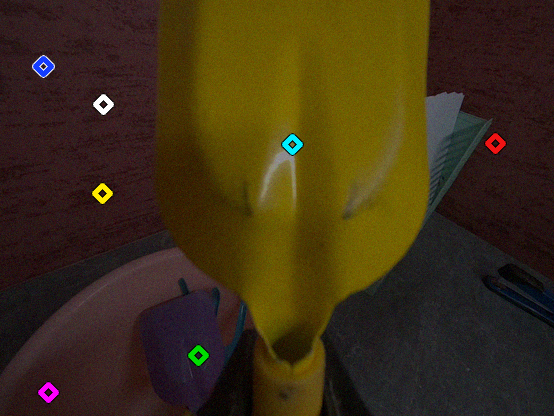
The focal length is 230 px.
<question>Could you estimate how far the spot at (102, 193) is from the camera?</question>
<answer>41.7 centimetres</answer>
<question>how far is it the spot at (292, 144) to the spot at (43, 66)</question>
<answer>40.8 centimetres</answer>
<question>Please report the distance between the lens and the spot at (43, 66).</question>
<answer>29.6 centimetres</answer>
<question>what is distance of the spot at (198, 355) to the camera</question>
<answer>23.2 centimetres</answer>
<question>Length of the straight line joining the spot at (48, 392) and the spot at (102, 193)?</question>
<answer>31.9 centimetres</answer>
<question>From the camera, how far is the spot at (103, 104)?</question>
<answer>35.1 centimetres</answer>
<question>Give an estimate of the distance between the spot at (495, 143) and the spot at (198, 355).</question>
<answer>75.6 centimetres</answer>
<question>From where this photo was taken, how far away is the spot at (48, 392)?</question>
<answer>17.1 centimetres</answer>
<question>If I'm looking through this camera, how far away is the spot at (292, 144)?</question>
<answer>5.5 centimetres</answer>
